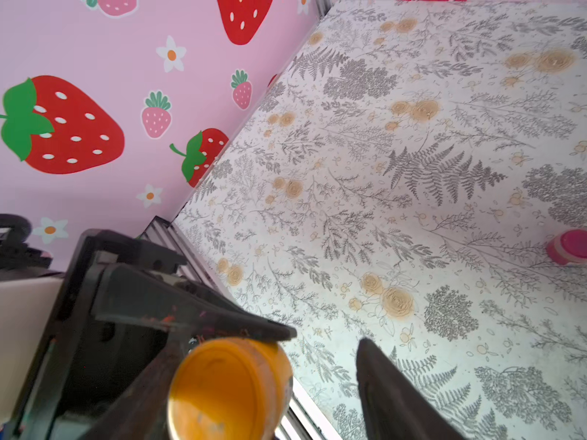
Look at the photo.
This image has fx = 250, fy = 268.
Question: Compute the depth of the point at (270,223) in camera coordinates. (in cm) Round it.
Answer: 45

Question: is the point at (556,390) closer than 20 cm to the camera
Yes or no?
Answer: No

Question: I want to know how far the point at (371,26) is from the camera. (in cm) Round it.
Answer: 50

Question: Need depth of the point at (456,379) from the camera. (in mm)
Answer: 317

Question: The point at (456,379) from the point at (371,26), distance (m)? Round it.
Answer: 0.56

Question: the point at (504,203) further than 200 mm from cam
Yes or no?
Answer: Yes

